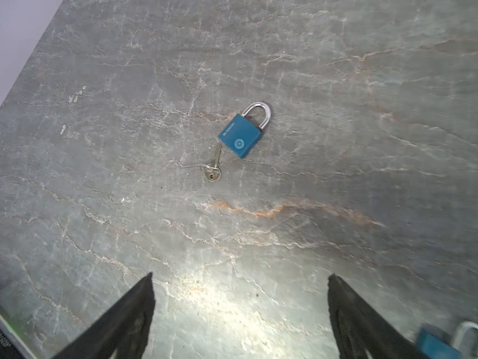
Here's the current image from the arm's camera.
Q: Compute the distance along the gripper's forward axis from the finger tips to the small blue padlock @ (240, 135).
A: Close to 15.5 centimeters.
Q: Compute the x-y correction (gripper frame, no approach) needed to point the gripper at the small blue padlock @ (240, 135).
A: Move 0.3 centimeters to the right and 2.2 centimeters up.
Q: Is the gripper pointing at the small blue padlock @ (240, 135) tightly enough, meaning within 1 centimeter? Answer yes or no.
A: No
